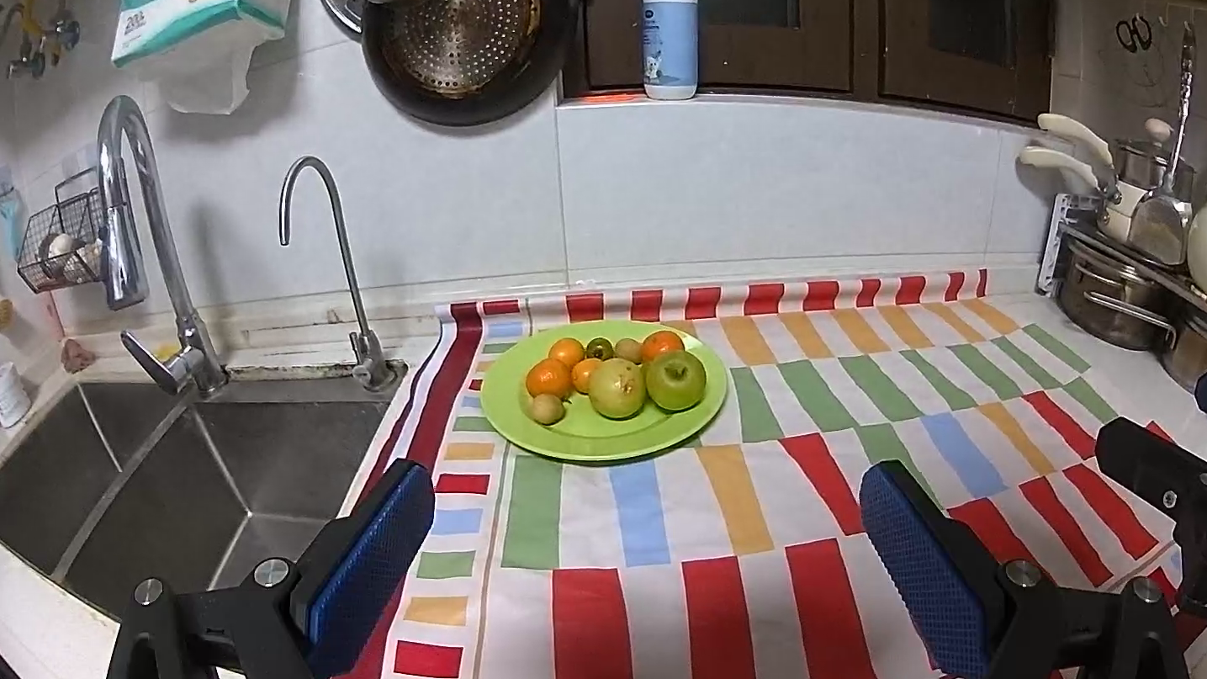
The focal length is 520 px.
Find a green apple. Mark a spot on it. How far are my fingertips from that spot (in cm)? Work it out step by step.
Where the fingertips would meet: pixel (646, 452), depth ~ 13.1 cm
Green apple: pixel (675, 381), depth ~ 41.2 cm
Forward = object depth - fingertip depth = 41.2 - 13.1 = 28.1 cm
Right of the fingertips ~ 2.3 cm
Down from the fingertips ~ 1.7 cm
Straight-line distance = sqrt(forward**2 + right**2 + down**2) = sqrt(28.1**2 + 2.3**2 + 1.7**2) = 28.2 cm
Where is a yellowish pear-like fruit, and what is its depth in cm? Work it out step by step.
Pixel: (617, 389)
Edges: (617, 358), (617, 419)
Size in pixels = 419 - 358 = 61 px
True size ~ 5.0 cm
Depth = focal length * true size / size in pixels = 520 * 5.0 / 61 = 42.6 cm
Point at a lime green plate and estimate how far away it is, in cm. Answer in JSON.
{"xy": [690, 419], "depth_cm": 41.3}
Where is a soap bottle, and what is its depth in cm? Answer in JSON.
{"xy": [669, 23], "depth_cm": 48.6}
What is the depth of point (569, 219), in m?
0.566
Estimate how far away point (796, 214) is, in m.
0.592
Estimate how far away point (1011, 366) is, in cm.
48.0
